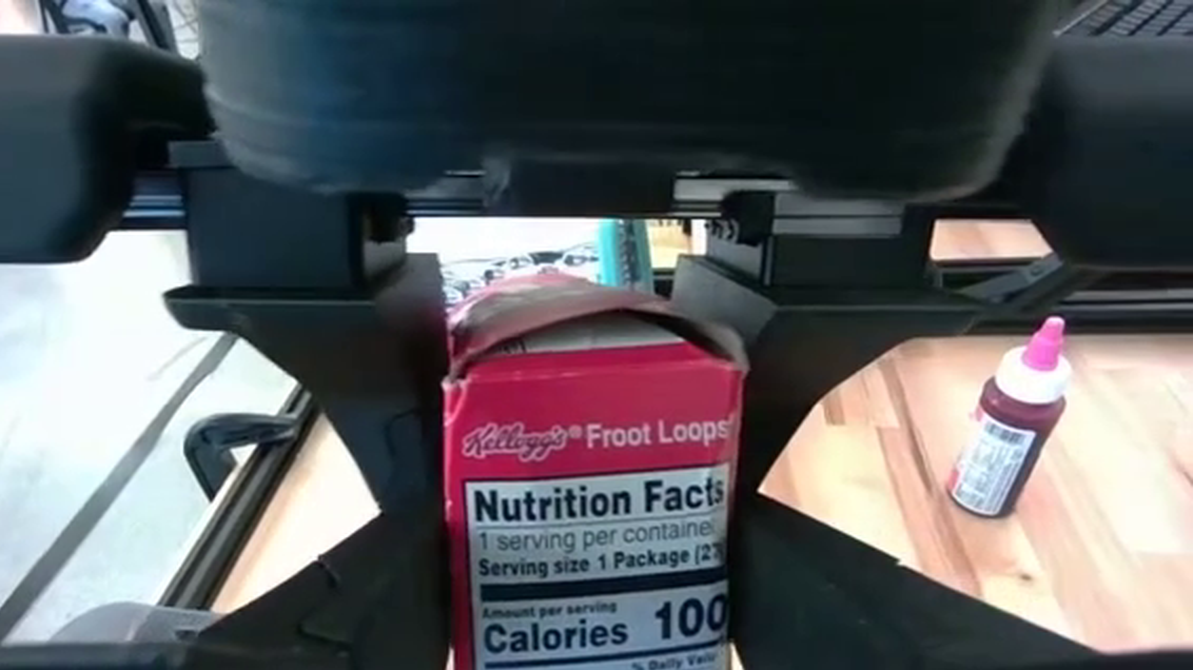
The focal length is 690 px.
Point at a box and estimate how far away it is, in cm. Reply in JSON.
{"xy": [595, 382], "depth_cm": 8.6}
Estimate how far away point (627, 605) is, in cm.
9.1
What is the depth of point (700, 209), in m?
0.11
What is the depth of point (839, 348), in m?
0.10
